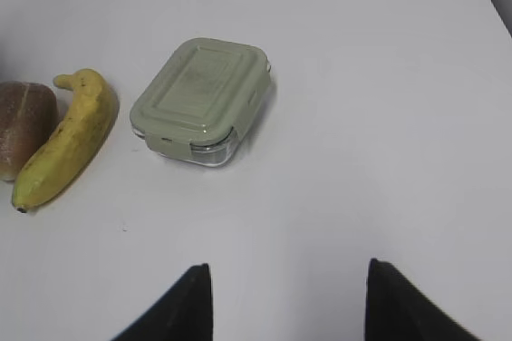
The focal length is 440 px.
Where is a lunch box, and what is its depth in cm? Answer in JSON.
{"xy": [201, 101], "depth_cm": 41.3}
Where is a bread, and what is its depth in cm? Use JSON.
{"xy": [20, 122], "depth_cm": 42.3}
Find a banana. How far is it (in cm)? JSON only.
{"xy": [66, 136], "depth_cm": 42.8}
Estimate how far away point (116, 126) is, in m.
0.49
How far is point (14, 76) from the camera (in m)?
0.55
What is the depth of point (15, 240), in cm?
40.8
